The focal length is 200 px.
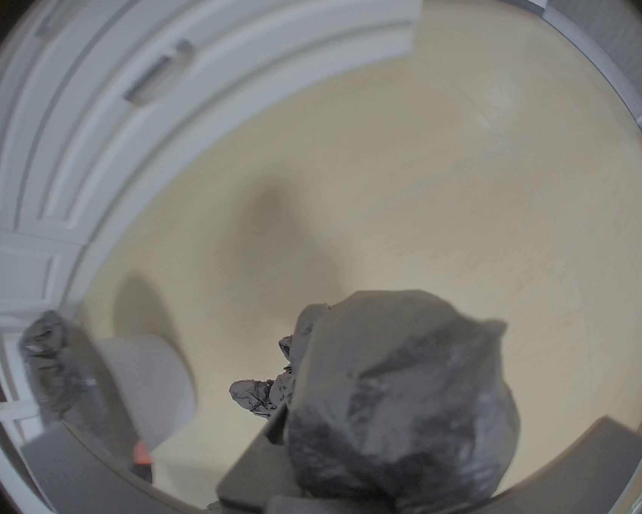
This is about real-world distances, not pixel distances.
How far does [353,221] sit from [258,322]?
181 mm

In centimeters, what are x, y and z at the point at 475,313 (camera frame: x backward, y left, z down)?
(-19.7, -19.3, 6.8)

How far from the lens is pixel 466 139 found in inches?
8.90

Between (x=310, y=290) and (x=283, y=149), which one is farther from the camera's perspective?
(x=283, y=149)

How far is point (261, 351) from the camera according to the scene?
0.242 metres

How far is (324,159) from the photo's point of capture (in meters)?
0.260

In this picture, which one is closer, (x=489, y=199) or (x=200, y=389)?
(x=489, y=199)

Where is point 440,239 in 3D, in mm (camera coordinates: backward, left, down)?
(-218, -147, -23)

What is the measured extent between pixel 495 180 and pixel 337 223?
0.239 metres

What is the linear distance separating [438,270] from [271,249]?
0.213 m

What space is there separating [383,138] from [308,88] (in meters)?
0.173

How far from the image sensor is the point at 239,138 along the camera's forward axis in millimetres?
295

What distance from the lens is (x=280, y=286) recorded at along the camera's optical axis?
0.248m

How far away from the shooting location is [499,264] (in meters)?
0.198

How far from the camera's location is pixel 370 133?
0.253 m

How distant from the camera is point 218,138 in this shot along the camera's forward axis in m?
0.304

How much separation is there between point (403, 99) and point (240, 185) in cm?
29.3

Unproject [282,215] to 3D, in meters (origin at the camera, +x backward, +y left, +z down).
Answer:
(-0.260, 0.051, -0.055)

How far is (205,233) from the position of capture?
282 millimetres

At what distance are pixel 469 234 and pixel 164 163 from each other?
49.4cm

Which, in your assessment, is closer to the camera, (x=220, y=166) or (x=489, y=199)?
(x=489, y=199)
